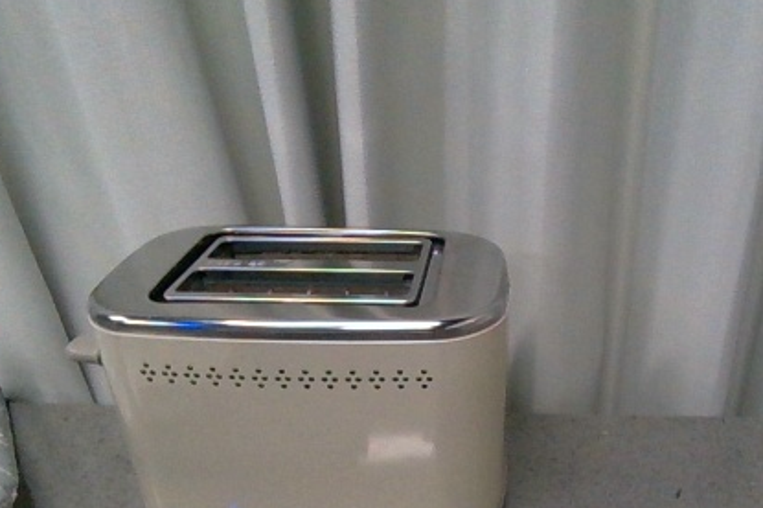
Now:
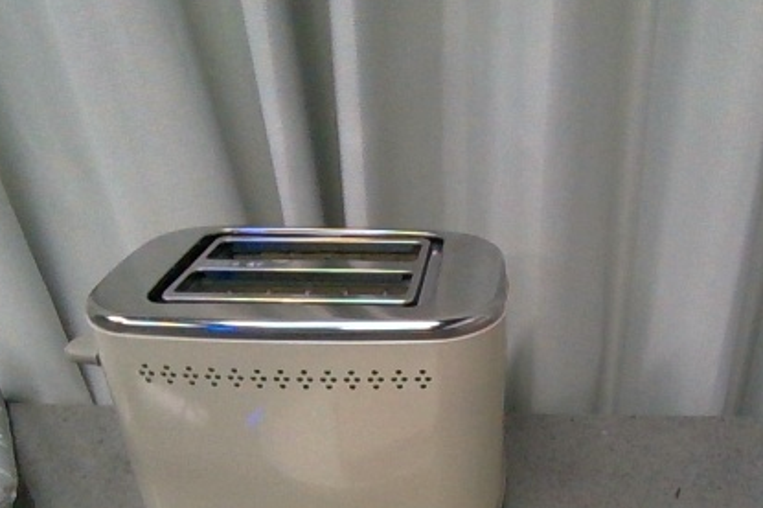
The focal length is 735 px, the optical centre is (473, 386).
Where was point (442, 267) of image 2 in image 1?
[443, 268]
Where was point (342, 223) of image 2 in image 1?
[344, 223]
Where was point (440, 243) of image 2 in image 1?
[441, 244]
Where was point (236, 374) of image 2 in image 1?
[237, 374]
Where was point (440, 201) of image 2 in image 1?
[442, 201]
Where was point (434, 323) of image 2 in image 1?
[436, 323]
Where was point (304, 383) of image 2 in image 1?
[305, 383]
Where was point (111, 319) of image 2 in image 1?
[112, 318]
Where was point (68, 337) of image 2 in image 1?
[69, 336]
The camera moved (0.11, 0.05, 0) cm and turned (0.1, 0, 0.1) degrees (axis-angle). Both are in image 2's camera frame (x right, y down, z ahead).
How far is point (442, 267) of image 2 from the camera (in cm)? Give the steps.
Same point in image 1: (443, 268)
Lens distortion: small
Without the rotation = (443, 268) rotated by (-0.1, 0, -0.1) degrees = (443, 269)
Shift in y = 269 - 267 = 2 px, too small to triangulate
Depth: about 46.5 cm
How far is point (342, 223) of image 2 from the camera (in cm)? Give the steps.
Same point in image 1: (344, 223)
Lens distortion: small
Without the rotation = (344, 223) rotated by (-0.1, 0, -0.1) degrees = (344, 225)
Shift in x = 344 - 342 = 2 px, too small to triangulate
Depth: about 61.7 cm
